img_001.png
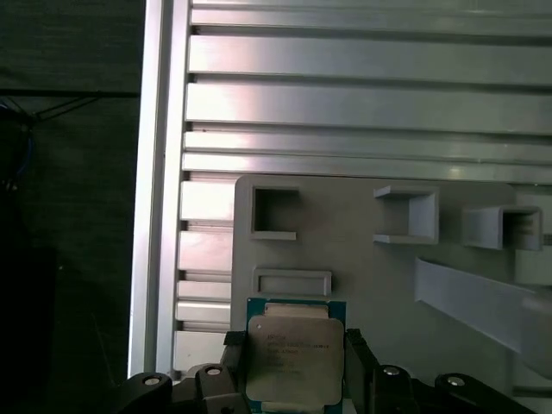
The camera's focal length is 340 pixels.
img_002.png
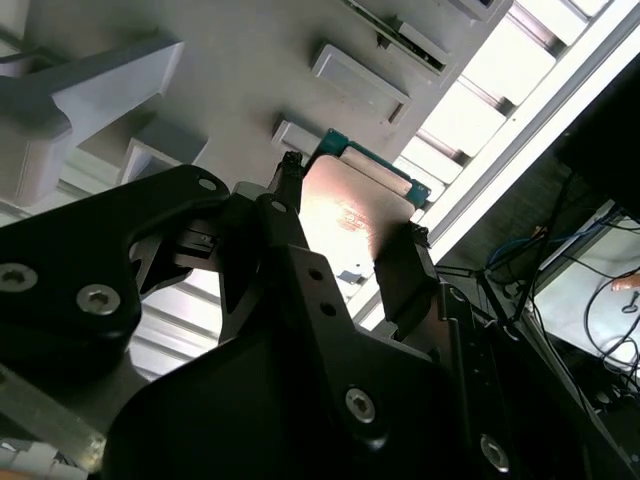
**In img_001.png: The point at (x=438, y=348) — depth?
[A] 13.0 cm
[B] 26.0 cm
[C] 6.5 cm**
[B]

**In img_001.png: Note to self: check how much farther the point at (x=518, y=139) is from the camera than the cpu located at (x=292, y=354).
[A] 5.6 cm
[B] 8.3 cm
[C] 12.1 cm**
[C]

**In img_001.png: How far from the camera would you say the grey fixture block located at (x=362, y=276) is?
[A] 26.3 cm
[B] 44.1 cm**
[A]

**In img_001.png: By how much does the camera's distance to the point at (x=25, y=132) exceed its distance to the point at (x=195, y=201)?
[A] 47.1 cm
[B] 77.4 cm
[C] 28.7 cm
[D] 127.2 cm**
[B]

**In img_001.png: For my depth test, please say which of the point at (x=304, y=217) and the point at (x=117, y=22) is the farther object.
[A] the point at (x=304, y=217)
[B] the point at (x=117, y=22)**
[B]

